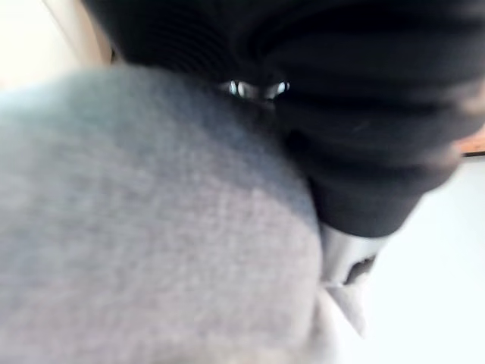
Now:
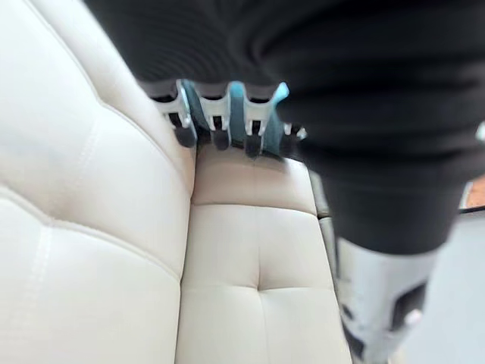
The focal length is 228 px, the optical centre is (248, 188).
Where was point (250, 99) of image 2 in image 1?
moved
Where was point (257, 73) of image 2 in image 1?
on the gripper
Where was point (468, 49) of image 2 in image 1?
on the gripper
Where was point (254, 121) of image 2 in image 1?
moved
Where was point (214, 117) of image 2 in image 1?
moved
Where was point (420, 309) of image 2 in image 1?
on the gripper
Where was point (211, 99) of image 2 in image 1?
moved
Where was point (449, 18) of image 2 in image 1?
on the gripper
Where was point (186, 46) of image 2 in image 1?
on the gripper
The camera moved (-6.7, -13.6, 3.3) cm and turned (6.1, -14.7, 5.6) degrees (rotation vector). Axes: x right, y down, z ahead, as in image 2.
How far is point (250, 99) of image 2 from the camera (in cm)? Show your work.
Match in image 1: it moved, so can't triangulate
Estimated depth ≈ 13.2 cm
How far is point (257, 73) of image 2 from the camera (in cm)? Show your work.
Match in image 1: it moves with the camera, so can't triangulate
Estimated depth ≈ 6.9 cm
